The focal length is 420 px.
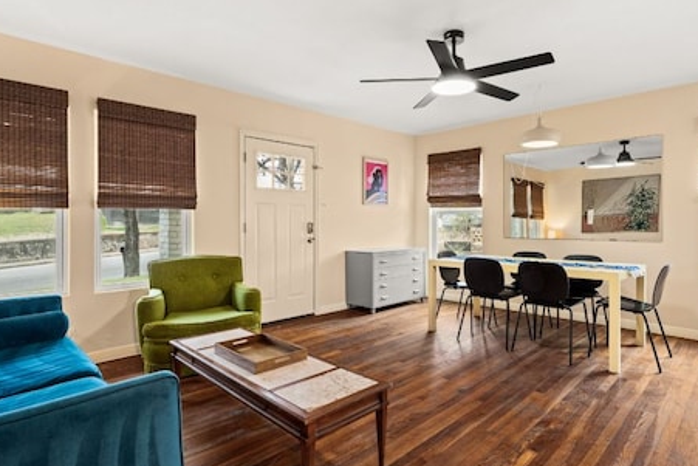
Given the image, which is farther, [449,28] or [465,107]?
[465,107]

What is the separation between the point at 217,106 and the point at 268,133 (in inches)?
23.8

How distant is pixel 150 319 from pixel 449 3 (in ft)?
9.54

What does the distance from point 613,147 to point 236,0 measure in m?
3.95

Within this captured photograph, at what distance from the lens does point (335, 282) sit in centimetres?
537

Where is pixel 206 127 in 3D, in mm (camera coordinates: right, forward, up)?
(-1374, 4190, 1031)

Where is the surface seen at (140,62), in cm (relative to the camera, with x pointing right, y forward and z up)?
(-175, 366, 144)

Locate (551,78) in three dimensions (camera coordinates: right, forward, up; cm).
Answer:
(188, 375, 143)

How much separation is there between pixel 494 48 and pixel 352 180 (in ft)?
8.84

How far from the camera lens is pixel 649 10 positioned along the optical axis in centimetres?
250

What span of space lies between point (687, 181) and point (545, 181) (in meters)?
1.38

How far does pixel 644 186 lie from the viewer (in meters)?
4.12

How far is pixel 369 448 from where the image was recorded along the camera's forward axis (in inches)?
85.3

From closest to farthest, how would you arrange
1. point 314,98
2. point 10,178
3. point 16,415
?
point 16,415 < point 10,178 < point 314,98

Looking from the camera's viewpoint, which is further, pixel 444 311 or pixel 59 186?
pixel 444 311

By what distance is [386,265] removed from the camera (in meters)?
5.29

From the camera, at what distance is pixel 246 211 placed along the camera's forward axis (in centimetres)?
452

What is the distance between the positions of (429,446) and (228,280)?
2254mm

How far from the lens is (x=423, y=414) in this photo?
2.52 meters

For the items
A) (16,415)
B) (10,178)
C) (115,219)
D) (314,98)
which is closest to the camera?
(16,415)

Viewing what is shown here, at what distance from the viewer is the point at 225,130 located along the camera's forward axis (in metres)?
4.31

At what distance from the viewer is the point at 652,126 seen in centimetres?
404

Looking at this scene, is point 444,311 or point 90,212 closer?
point 90,212
